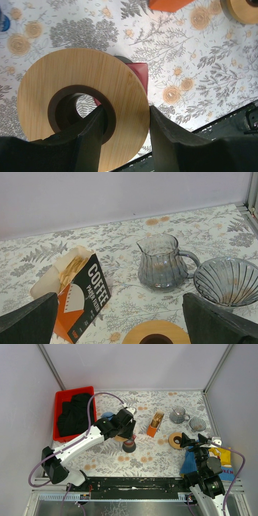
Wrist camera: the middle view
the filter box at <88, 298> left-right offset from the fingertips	Left 2.4 in
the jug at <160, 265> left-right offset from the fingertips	Right 3.1 in
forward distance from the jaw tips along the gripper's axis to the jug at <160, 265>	8.2 in
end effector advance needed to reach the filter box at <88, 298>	5.9 in
